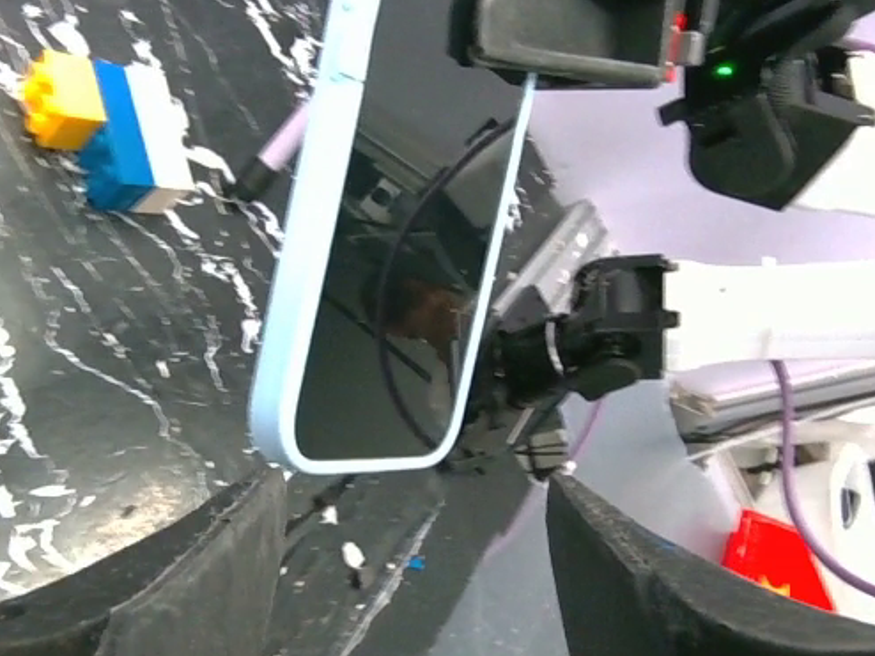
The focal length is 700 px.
The side of the gripper that the toy brick block at 64,103 is on is the left.
The side of the gripper that the light blue phone case at 351,23 is on is the left.
The along-axis distance from the fingertips to the toy brick block at 64,103 works out to 22.7 cm.
